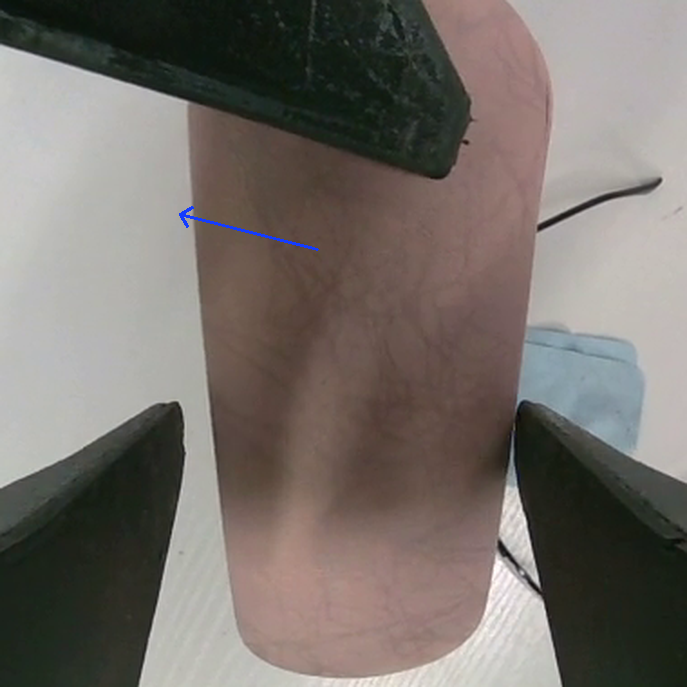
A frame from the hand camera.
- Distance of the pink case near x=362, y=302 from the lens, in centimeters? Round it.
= 12
